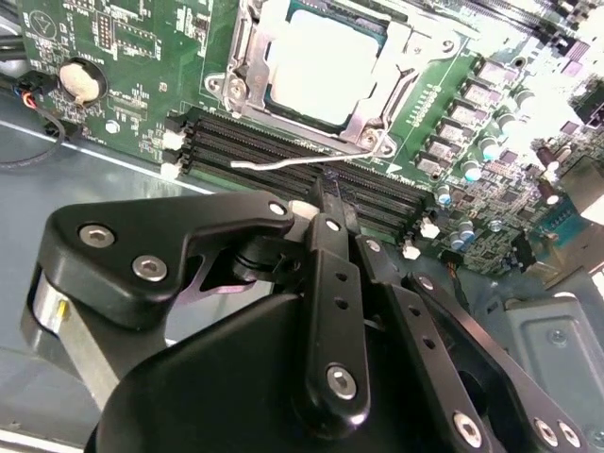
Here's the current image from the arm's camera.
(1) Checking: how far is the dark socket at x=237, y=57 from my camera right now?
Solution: About 16.9cm
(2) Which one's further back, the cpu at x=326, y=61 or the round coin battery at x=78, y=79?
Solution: The round coin battery
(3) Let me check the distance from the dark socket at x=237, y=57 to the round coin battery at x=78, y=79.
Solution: About 8.6cm
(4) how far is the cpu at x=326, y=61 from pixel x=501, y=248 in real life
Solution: About 16.0cm
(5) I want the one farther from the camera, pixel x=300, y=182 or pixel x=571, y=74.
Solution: Pixel x=300, y=182
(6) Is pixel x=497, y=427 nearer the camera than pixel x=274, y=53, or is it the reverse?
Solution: Pixel x=497, y=427
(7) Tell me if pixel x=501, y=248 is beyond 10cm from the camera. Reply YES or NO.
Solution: YES
